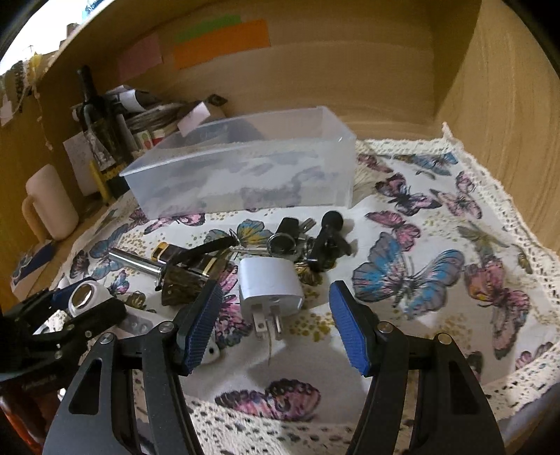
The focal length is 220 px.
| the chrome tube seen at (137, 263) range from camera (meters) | 0.179 |
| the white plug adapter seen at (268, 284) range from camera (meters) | 0.115 |
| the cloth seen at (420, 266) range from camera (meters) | 0.140 |
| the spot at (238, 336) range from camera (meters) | 0.125 |
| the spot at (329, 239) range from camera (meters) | 0.166 |
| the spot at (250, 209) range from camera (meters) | 0.230 |
